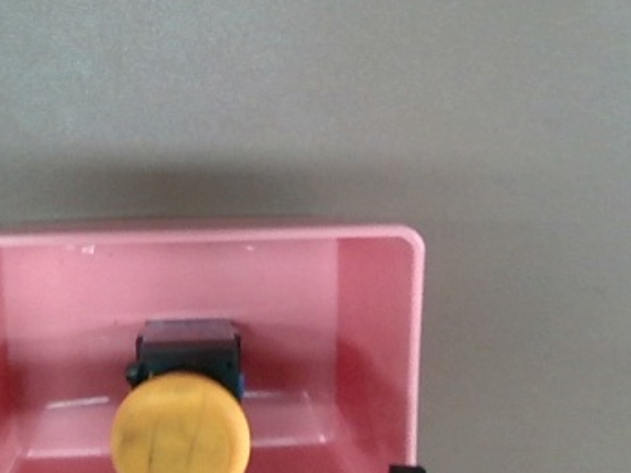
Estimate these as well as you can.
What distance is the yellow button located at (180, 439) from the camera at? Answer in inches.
7.5 in
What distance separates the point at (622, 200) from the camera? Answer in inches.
11.8 in
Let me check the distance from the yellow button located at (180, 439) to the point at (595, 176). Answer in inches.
7.7 in
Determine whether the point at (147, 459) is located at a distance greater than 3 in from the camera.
yes
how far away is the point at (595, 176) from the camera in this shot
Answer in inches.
11.6 in
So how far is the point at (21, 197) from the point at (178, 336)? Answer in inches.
3.0 in
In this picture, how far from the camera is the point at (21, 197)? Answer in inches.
9.7 in
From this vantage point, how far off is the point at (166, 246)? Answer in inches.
10.3 in
